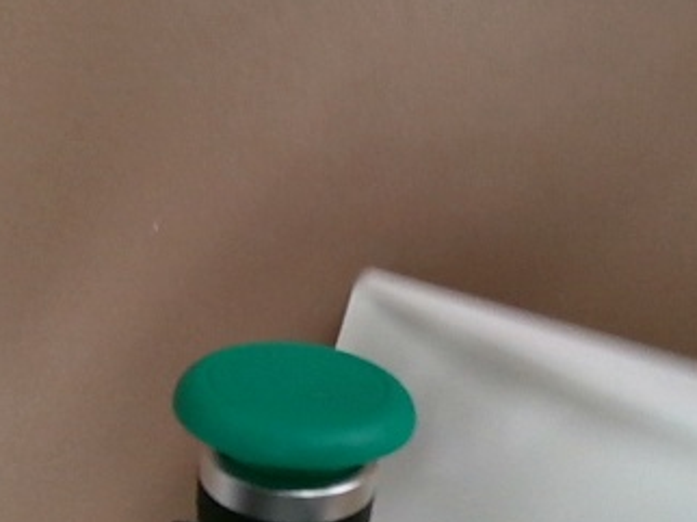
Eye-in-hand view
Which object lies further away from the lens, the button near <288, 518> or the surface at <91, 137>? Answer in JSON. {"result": "surface at <91, 137>"}
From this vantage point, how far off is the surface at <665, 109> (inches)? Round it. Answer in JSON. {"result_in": 12}
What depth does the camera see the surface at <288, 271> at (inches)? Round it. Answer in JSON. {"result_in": 13}
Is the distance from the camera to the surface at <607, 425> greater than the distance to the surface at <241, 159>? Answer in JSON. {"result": false}
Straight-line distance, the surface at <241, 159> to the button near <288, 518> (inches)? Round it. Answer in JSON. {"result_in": 8}
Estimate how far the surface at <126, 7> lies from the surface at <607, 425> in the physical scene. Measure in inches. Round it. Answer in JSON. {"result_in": 9}
